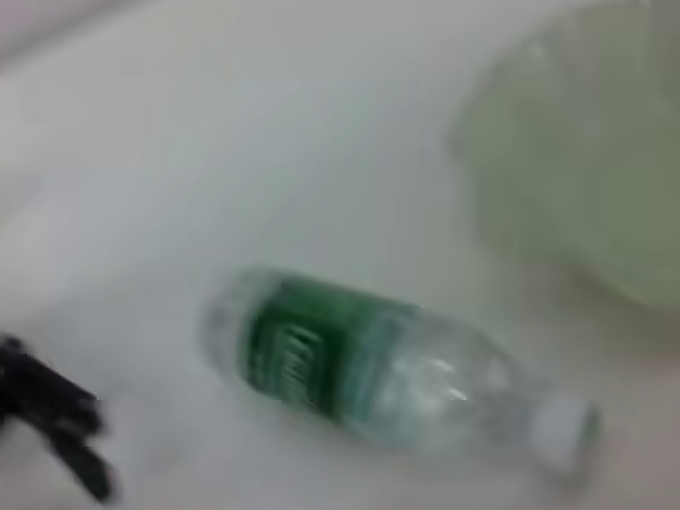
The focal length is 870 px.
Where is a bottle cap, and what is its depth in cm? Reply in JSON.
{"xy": [566, 419], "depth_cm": 32.6}
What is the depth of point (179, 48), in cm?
70.3
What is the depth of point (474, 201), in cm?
48.3
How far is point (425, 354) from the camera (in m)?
0.351
